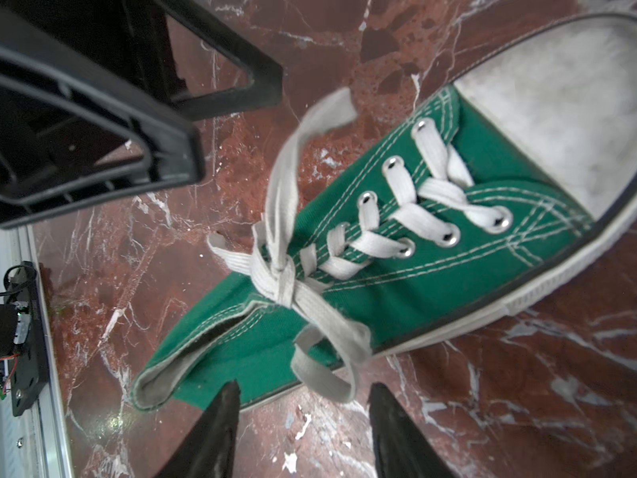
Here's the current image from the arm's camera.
The real-world distance between the spot at pixel [34, 295] and the spot at pixel [18, 185] is approximately 16.3 inches.
In this image, the spot at pixel [546, 396] is behind the spot at pixel [18, 185] by roughly 1.4 inches.
The z-distance from the camera to the spot at pixel [67, 279] is 12.7 inches.
